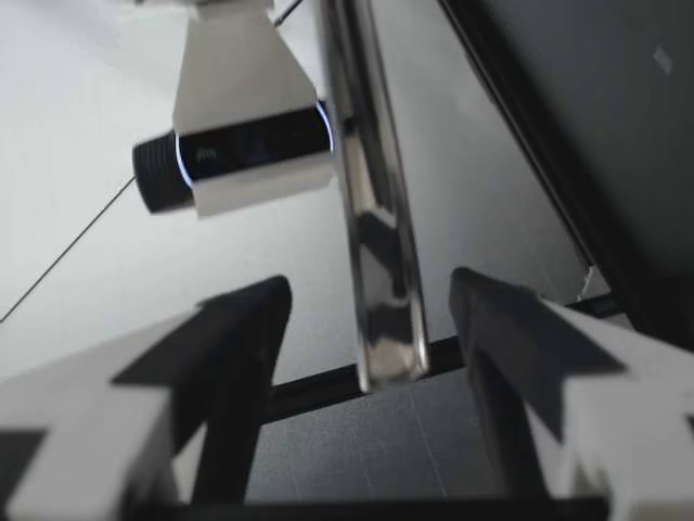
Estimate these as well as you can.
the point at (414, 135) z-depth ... 0.732 meters
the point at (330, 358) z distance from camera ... 0.634 meters
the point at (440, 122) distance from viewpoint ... 0.732 meters
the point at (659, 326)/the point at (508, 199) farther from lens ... the point at (508, 199)
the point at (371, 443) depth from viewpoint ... 0.579 meters
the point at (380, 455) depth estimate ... 0.574 meters
